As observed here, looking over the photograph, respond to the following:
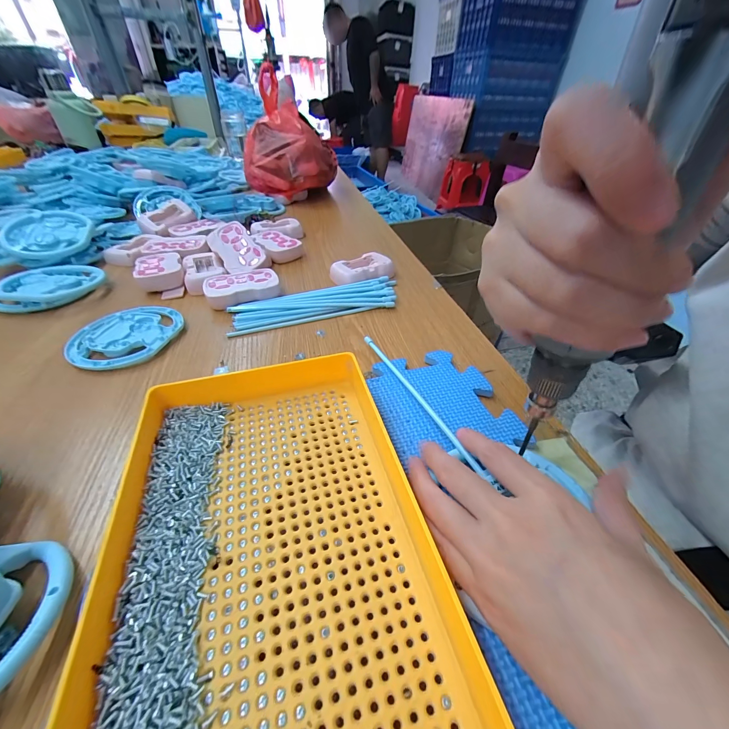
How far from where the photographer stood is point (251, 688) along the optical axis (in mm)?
130

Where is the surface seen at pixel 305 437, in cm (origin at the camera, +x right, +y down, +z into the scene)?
(-4.1, 5.1, 22.5)

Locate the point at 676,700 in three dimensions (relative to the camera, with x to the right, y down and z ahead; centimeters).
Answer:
(9.3, 10.0, 9.5)

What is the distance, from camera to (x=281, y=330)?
1.173 ft

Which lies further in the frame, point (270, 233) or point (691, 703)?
point (270, 233)

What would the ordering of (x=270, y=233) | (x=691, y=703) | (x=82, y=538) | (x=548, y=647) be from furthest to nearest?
(x=270, y=233)
(x=82, y=538)
(x=548, y=647)
(x=691, y=703)

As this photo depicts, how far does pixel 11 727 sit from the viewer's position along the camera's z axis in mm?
135

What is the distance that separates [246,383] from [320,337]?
0.124 metres

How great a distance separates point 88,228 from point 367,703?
24.60 inches

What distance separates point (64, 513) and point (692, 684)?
1.010ft

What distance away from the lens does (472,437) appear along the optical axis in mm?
203

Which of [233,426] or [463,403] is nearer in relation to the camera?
[233,426]

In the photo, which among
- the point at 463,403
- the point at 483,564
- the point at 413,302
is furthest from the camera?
the point at 413,302

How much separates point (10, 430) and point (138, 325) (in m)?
0.141

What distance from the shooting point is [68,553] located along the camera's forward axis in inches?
7.14

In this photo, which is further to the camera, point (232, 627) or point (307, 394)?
point (307, 394)

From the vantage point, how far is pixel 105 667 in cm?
12.6

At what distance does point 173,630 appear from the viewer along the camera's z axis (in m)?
0.140

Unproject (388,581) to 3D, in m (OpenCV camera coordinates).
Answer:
(0.012, 0.109, 0.159)

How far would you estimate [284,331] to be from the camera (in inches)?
14.02

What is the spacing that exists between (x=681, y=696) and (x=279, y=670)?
0.457ft

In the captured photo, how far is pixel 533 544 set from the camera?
13.2cm

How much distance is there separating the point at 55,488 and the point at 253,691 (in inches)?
7.47
